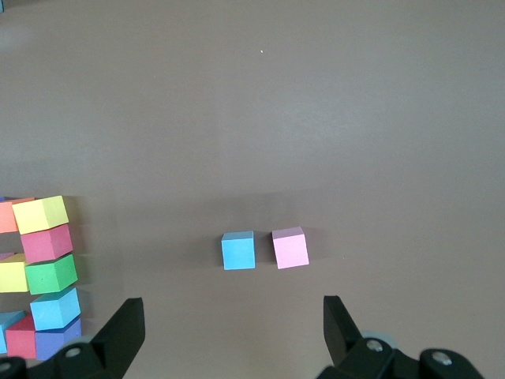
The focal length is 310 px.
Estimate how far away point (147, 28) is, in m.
0.598
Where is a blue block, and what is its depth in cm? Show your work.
Location: (237, 244)
Opposite edges: (237, 232), (239, 268)
Size in the image = sqrt((239 - 237)**2 + (268 - 232)**2) = 36 px
Real size ~ 7.2 cm
Distance = focal length * real size / size in the image = 310 * 7.2 / 36 = 62.0 cm
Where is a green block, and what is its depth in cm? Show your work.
Location: (48, 276)
Opposite edges: (48, 261), (56, 291)
Size in the image = sqrt((56 - 48)**2 + (291 - 261)**2) = 31 px
Real size ~ 6.4 cm
Distance = focal length * real size / size in the image = 310 * 6.4 / 31 = 64.0 cm
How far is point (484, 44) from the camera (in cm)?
57.7
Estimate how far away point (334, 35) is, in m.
0.586
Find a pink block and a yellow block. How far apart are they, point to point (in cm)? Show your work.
Pink block: at (289, 245), depth ~ 58.3 cm
Yellow block: at (39, 215), depth ~ 58.6 cm
Gap across the image ~ 48.7 cm
Depth gap = 58.6 - 58.3 = 0.3 cm
Distance = sqrt(gap across the image**2 + depth gap**2) = sqrt(48.7**2 + 0.3**2) = 48.7 cm
